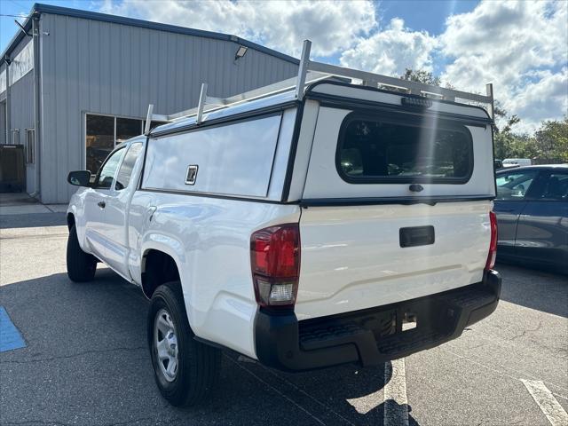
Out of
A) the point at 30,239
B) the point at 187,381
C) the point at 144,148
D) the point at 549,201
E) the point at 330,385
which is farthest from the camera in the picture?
the point at 30,239

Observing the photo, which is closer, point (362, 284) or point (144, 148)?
point (362, 284)

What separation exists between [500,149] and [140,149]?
52401 millimetres

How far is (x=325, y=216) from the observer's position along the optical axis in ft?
8.04

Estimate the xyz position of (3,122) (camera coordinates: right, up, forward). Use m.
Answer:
(-14.78, 4.74, 23.89)

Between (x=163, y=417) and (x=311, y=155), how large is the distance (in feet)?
6.46

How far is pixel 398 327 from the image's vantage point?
2.95m

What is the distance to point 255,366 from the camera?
374 cm

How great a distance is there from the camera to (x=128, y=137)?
15578 mm

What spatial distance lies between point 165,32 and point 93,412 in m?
14.9

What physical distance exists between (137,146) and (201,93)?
1512mm

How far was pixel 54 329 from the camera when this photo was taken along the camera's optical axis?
436cm

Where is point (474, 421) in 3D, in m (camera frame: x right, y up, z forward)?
(1.28, -1.39, 3.04)

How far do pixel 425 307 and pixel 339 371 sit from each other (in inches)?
40.5

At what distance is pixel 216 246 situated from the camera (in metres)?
2.63

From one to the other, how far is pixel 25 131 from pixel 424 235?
61.7 feet

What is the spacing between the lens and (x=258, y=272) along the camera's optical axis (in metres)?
2.36

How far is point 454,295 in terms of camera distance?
10.7ft

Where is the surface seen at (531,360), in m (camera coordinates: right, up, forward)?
(2.20, -1.31, 4.04)

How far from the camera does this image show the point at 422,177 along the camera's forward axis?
307 cm

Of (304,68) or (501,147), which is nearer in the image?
(304,68)

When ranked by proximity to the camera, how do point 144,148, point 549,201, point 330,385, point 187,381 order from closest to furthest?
point 187,381 < point 330,385 < point 144,148 < point 549,201

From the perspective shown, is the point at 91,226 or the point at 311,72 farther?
the point at 91,226
